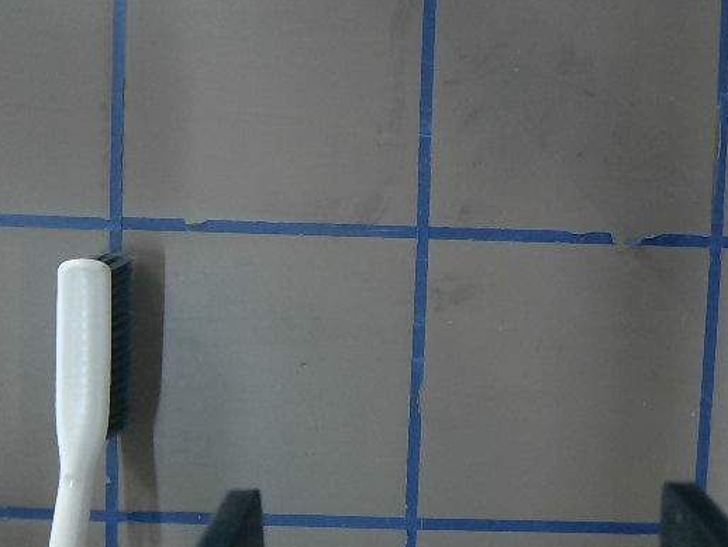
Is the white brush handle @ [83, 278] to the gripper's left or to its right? Left
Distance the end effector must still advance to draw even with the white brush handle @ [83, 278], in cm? 30.8 cm
